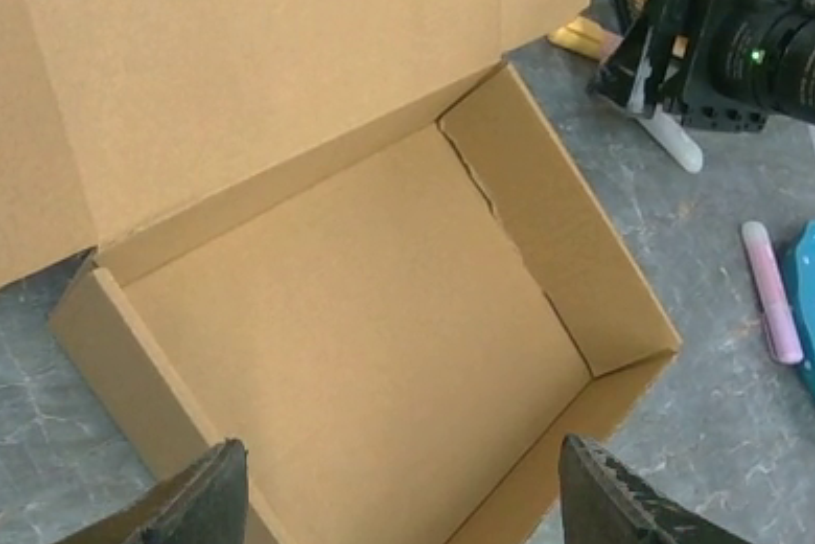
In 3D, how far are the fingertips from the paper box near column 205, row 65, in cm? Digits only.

18.5

